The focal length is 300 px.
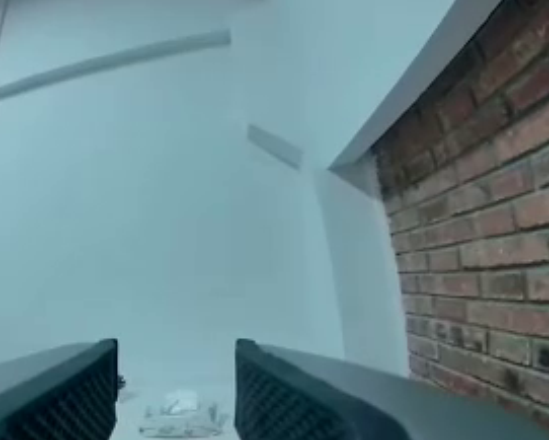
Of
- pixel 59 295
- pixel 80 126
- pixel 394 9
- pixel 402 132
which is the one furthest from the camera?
pixel 80 126

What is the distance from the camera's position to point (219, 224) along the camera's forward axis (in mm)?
1074

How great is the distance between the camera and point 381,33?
1.792ft

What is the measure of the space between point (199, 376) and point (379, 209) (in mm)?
792

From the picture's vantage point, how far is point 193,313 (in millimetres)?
1009

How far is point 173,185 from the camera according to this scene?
3.531 feet

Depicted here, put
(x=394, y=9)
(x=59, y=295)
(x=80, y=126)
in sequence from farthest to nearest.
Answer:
(x=80, y=126)
(x=59, y=295)
(x=394, y=9)

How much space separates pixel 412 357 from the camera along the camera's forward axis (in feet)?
2.892

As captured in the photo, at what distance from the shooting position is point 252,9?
3.593ft

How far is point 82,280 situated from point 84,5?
4.429 feet

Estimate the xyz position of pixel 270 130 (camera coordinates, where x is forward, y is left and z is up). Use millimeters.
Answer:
(1001, 6, 292)

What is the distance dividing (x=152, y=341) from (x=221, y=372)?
257 millimetres

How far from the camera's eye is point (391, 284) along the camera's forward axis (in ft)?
3.115

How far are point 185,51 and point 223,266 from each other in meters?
0.932

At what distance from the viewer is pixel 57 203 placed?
3.281 ft

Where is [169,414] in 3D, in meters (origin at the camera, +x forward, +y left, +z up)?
(0.646, 0.223, -0.473)

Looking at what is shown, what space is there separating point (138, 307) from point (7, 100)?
1.205m

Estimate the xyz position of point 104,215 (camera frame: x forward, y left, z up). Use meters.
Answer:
(1.021, 0.626, 0.007)

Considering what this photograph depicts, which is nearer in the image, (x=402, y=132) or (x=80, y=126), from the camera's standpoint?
(x=402, y=132)

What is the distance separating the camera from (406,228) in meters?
0.872

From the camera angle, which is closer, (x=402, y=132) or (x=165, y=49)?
(x=402, y=132)

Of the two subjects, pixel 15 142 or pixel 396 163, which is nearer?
pixel 396 163

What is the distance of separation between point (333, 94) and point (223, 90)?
53.6 cm
